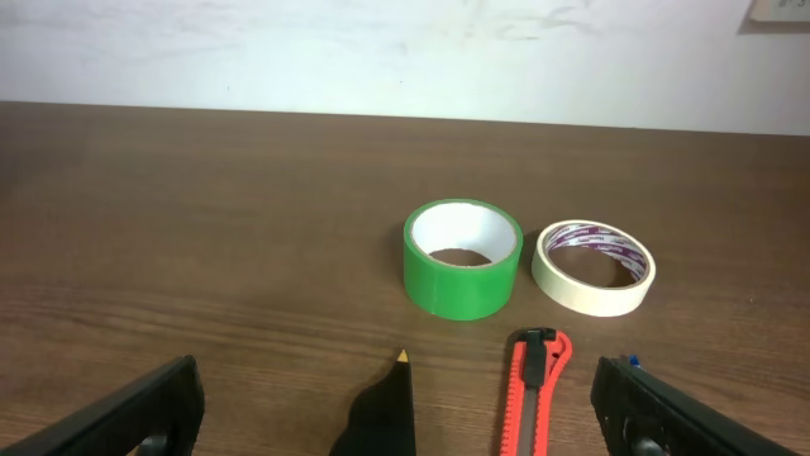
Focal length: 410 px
Question: Using depth, how far is the white roll located at (600, 302) from the green roll located at (460, 291)? Use mm. Number only.
Answer: 107

Question: Tell me the width of the green roll located at (460, 291) in the real world. Use mm. Number only.
Answer: 82

Question: how far away is the green roll located at (460, 291) from the camera in this shot
Use mm. Number only.
Answer: 290

